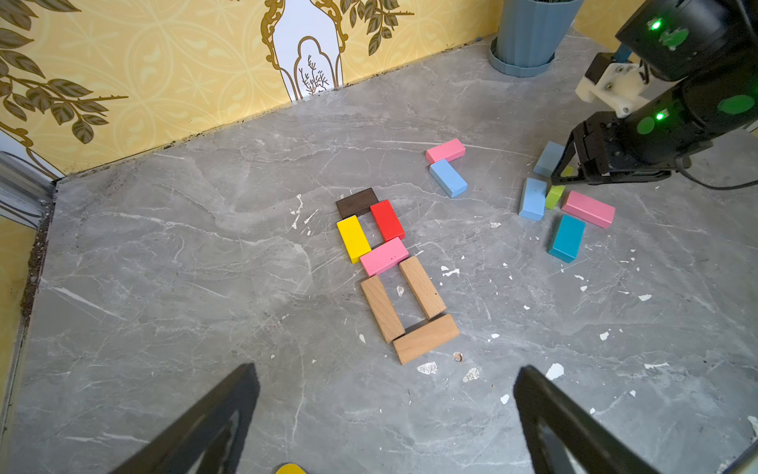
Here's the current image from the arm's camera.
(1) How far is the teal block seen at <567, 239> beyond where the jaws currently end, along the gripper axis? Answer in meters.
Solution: About 0.243 m along the axis.
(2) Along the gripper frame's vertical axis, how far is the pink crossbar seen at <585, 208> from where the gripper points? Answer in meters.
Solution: Move the gripper 0.056 m down.
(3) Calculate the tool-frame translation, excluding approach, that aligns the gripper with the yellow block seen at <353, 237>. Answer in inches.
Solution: Move 1.5 in to the left and 3.5 in down.
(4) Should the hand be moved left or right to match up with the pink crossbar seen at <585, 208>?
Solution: Easy: right.
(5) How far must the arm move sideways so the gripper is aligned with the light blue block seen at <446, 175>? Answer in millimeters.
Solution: Approximately 102 mm to the right.
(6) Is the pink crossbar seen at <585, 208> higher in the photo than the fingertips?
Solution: Yes.
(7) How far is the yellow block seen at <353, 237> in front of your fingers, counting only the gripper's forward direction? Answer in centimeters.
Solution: Still 25.9 cm.
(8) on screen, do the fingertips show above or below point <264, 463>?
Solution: The fingertips appear above point <264, 463> in the image.
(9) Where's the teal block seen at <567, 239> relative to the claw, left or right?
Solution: From what I can see, right.
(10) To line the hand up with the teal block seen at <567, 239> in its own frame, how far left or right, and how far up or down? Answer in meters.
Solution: The sideways and vertical offset from the gripper's axis to the teal block seen at <567, 239> is 0.245 m to the right and 0.082 m down.
